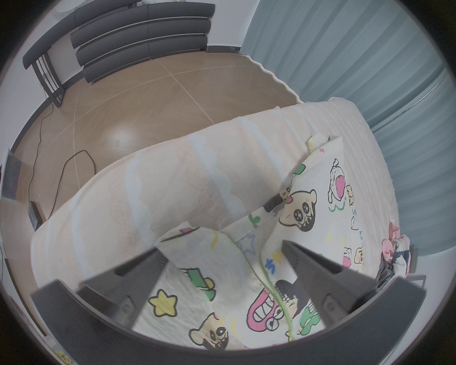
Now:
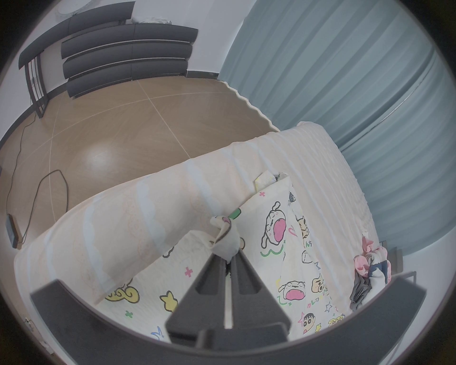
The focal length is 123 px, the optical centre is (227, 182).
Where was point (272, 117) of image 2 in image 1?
[300, 92]
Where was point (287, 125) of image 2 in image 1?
[317, 100]
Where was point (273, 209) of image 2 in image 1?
[334, 165]
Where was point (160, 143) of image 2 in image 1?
[188, 116]
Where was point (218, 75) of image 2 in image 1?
[240, 48]
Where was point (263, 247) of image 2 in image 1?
[330, 201]
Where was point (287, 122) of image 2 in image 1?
[316, 97]
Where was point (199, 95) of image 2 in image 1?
[222, 69]
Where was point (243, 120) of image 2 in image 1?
[270, 94]
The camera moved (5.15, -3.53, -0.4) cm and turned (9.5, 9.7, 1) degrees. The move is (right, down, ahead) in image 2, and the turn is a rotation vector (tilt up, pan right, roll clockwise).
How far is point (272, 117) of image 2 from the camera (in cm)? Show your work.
In image 1: (300, 92)
Lens distortion: too large to triangulate
Depth by eye ≈ 122.3 cm
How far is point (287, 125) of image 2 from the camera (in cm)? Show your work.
In image 1: (317, 100)
Lens distortion: too large to triangulate
Depth by eye ≈ 114.3 cm
